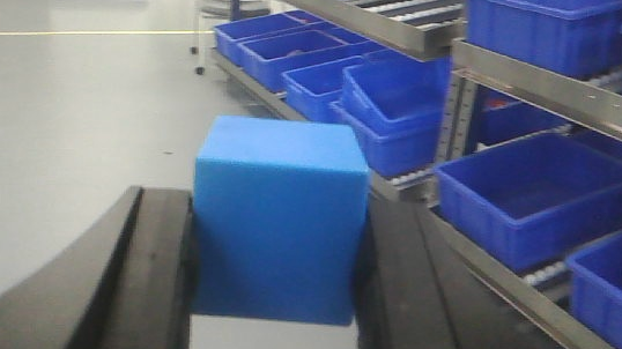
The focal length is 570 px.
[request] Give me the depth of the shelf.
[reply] 177 cm
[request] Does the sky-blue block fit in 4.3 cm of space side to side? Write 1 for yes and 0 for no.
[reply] 1
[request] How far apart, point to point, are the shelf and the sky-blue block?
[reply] 174 cm
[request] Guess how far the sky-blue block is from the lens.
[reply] 11 cm
